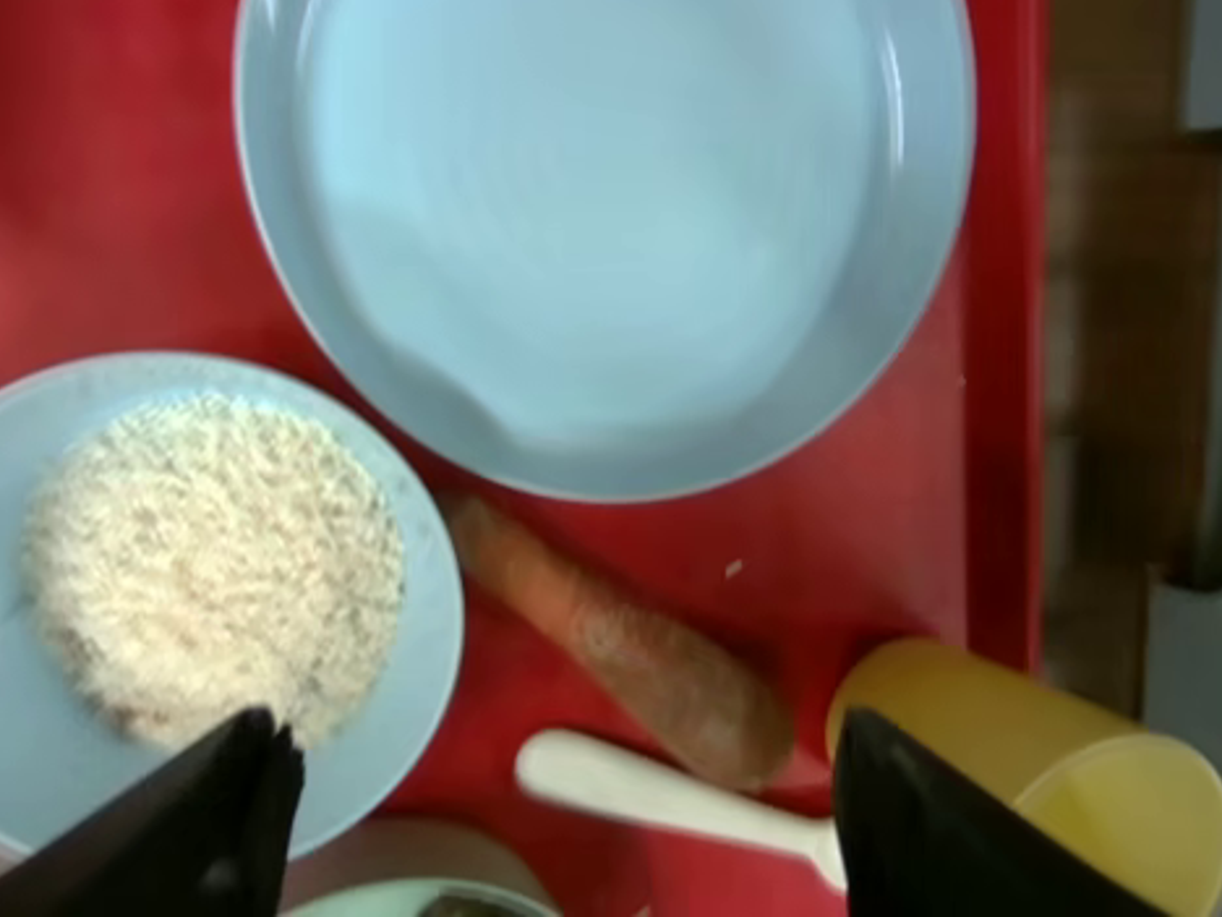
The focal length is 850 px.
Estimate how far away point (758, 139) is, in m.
0.226
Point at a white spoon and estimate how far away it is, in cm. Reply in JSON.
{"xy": [669, 800], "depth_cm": 26.0}
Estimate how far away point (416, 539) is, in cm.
20.0
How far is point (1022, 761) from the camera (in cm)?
19.5
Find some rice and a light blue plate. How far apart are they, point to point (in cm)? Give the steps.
Rice: at (212, 591), depth ≈ 20.4 cm
Light blue plate: at (604, 215), depth ≈ 22.1 cm
Gap across the image ≈ 13.5 cm
Depth gap = 22.1 - 20.4 = 1.7 cm
Total distance = √(gap across the image² + depth gap²) = √(13.5² + 1.7²) = 13.6 cm
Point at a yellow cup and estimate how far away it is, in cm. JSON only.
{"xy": [1048, 787], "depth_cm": 18.9}
